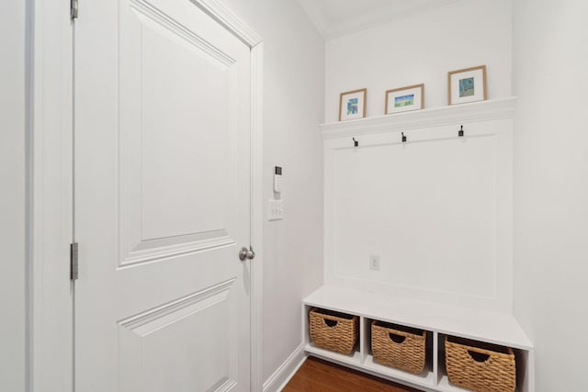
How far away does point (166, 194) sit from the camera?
1.03 m

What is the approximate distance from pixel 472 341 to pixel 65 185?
2156 mm

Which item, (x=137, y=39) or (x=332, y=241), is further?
(x=332, y=241)

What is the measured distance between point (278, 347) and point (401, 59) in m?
2.26

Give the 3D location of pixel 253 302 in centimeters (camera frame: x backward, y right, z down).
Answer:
(-147, -22, 57)

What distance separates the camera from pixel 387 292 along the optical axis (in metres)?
2.14

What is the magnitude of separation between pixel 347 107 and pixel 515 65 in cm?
111

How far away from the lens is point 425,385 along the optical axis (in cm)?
166

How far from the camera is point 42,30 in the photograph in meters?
0.69

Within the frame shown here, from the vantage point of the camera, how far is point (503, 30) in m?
1.84

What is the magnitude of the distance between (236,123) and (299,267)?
1.12 m

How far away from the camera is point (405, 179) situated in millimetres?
2098

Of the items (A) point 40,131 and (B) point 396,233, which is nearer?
(A) point 40,131

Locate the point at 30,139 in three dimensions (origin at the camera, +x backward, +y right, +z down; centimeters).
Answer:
(-68, -65, -14)

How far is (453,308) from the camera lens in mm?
1903

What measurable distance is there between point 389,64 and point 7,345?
8.28ft

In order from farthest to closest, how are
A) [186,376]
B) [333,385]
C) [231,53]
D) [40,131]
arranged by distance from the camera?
[333,385] > [231,53] > [186,376] > [40,131]

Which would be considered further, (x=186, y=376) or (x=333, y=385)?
(x=333, y=385)

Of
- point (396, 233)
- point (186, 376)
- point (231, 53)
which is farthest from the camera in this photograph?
point (396, 233)

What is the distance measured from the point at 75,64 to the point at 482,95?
2179mm

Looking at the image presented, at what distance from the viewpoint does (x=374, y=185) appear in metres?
2.21

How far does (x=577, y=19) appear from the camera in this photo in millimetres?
955

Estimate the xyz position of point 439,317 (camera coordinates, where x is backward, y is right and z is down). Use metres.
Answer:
(-1.76, 0.94, 0.78)
